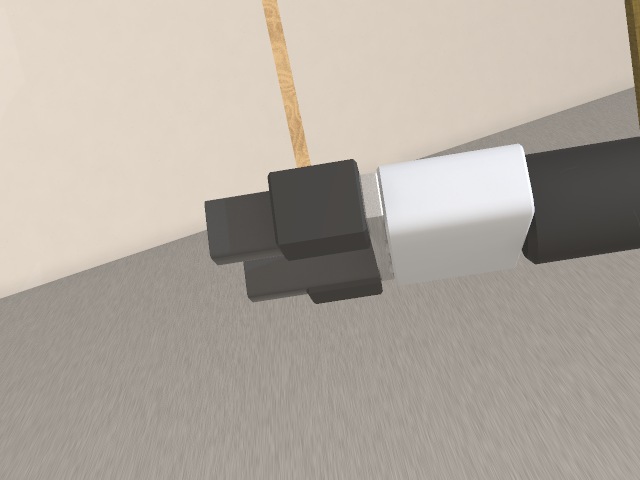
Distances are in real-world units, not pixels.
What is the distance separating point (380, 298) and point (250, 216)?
2.112m

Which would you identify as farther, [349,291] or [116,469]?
[116,469]

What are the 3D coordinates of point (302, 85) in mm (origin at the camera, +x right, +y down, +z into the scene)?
(-61, -540, 3601)

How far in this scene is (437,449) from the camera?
1677 millimetres

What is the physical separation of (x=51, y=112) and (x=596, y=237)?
297.1 centimetres

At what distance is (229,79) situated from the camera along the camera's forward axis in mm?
3455

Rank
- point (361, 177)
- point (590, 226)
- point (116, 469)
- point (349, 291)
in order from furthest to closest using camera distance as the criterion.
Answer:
point (116, 469), point (349, 291), point (590, 226), point (361, 177)

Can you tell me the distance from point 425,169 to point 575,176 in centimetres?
5.8

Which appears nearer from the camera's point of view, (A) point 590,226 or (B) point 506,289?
(A) point 590,226

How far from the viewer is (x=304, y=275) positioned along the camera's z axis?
0.414m

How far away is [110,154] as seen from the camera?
10.746 ft

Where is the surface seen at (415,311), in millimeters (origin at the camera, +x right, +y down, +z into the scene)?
(214, 161, 2315)

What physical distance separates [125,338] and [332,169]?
2273 millimetres

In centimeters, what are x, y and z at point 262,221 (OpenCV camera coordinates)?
(-1.9, -0.6, 34.7)

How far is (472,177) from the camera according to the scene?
340 millimetres

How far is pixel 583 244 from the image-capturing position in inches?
14.43

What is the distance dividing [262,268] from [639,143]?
153mm

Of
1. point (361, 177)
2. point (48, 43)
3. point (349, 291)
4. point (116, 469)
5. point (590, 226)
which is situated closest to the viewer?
point (361, 177)

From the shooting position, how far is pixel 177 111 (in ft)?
11.069

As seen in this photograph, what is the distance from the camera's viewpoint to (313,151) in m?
3.658

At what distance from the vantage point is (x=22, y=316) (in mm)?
2914

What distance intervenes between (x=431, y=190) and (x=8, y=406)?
2.079 metres
